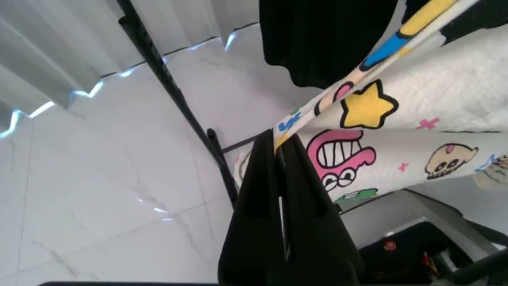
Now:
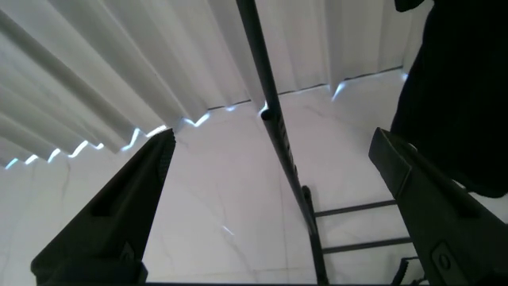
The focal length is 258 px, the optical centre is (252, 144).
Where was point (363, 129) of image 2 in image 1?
[255, 71]
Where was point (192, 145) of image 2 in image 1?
[90, 116]
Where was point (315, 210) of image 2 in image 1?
[222, 148]
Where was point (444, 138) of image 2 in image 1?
[295, 46]
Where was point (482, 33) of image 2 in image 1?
out of view
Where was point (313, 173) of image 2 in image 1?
[217, 117]
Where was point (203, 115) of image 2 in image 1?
[96, 84]
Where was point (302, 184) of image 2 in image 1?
[205, 128]
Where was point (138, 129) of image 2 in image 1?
[18, 111]
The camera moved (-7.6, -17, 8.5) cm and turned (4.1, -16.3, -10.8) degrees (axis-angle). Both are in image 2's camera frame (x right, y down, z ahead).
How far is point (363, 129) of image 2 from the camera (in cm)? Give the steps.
Same point in image 1: (255, 71)
Lens distortion: small
With the camera's turn undone = (255, 71) rotated by (-4.1, 16.3, 10.8) degrees = (342, 96)
Disparity in y = 96 - 129 = -33 px
Pixels from centre = 96 - 144 = -48 px
Depth = (focal length · move down - pixels from centre · move ahead) / disparity = (258 · (-17) - (-48) · 8.5) / (-33) = (-4386 - (-408)) / (-33) = -3978 / (-33) = 120.5 cm
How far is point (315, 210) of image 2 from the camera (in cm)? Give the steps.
Same point in image 1: (222, 148)
Lens distortion: small
With the camera's turn undone = (222, 148) rotated by (-4.1, 16.3, 10.8) degrees = (294, 168)
Disparity in y = 168 - 210 = -42 px
Pixels from centre = 168 - 144 = 24 px
Depth = (focal length · move down - pixels from centre · move ahead) / disparity = (258 · (-17) - 24 · 8.5) / (-42) = (-4386 - 204) / (-42) = -4590 / (-42) = 109.3 cm
